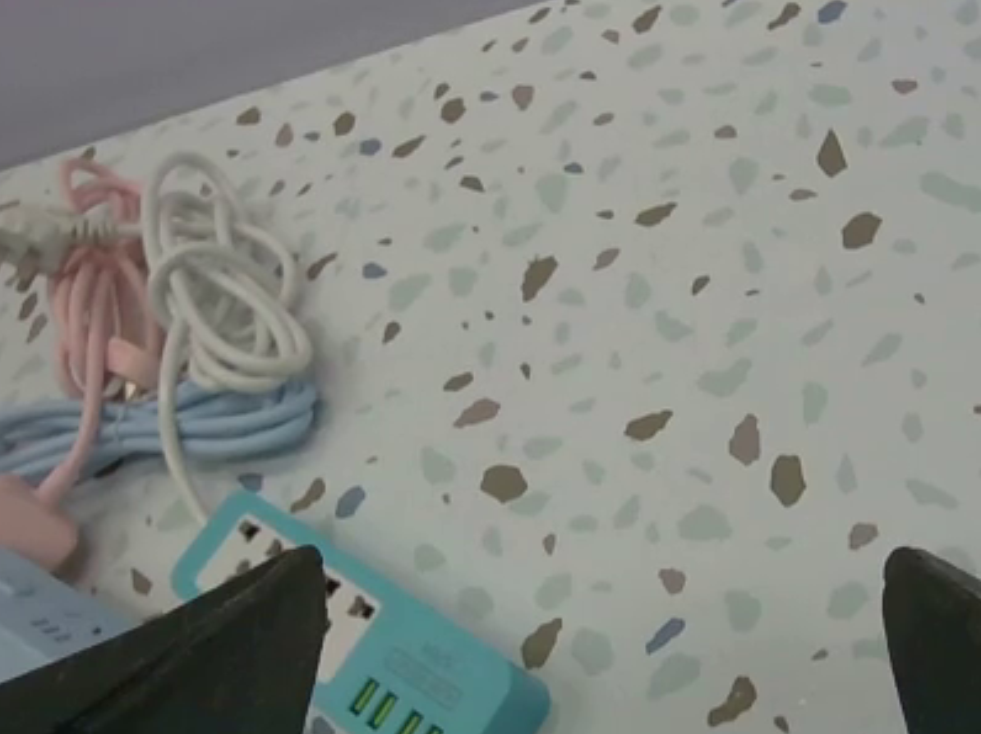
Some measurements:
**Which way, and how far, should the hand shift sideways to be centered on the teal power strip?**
For the fingers to line up with the teal power strip, the hand should shift 6.0 cm left.

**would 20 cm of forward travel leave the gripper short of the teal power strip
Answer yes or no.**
no

